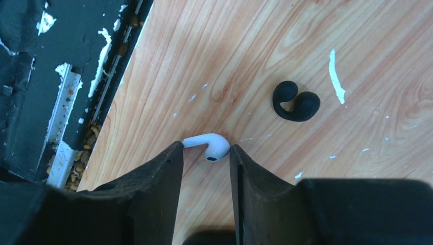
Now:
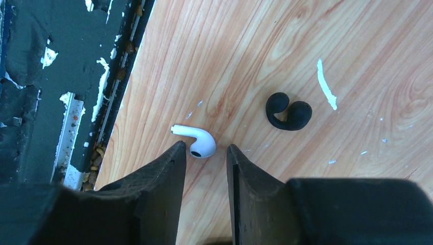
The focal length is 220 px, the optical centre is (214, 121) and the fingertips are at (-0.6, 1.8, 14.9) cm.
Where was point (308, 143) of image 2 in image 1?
[311, 136]
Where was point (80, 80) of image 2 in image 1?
[79, 52]
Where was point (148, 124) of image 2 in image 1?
[148, 104]
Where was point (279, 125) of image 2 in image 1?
[284, 115]
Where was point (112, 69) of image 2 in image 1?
[114, 42]
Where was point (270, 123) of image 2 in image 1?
[276, 112]
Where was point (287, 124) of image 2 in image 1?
[292, 115]
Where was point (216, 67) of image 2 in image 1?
[226, 49]
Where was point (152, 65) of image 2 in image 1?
[158, 40]
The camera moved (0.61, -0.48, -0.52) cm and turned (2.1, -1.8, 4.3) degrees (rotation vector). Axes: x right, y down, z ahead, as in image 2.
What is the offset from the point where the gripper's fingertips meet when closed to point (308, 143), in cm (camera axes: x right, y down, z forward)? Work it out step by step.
In image 1: (311, 136)
Lens distortion: small
Without the rotation = (311, 136) rotated by (-2.1, 1.8, -4.3) degrees = (321, 137)
Disparity in x = 321 − 308 = 13 px
Pixels from centre = 321 − 214 = 107 px
Depth = (focal length × move right − pixels from centre × move ahead) / disparity = (220 × 0.61 − 107 × (-0.52)) / 13 = (134.2 − (-55.64)) / 13 = 189.84 / 13 = 14.6 cm
Right of the camera = (x − centre x) × depth / focal length = (308 − 214) × 14.6 / 220 = 6.2 cm
Down from the camera = (y − centre y) × depth / focal length = (143 − 121) × 14.6 / 220 = 1.5 cm
Offset = (right, down, depth) − fingertips = (6.2, 1.5, 14.6) − (-0.6, 1.8, 14.9) = (6.8, -0.3, -0.3) cm
Between the fingers? no
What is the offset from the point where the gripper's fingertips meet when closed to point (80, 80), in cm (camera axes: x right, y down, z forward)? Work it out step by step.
In image 1: (79, 52)
Lens distortion: small
Without the rotation = (79, 52) rotated by (-2.1, 1.8, -4.3) degrees = (85, 72)
Disparity in y = 72 − 80 = -8 px, too small to triangulate
Estimated depth ≈ 13.9 cm
Right of the camera = (x − centre x) × depth / focal length = (80 − 214) × 13.9 / 220 = -8.5 cm
Down from the camera = (y − centre y) × depth / focal length = (80 − 121) × 13.9 / 220 = -2.6 cm
Offset = (right, down, depth) − fingertips = (-8.5, -2.6, 13.9) − (-0.6, 1.8, 14.9) = (-7.9, -4.4, -1.0) cm
Between the fingers? no
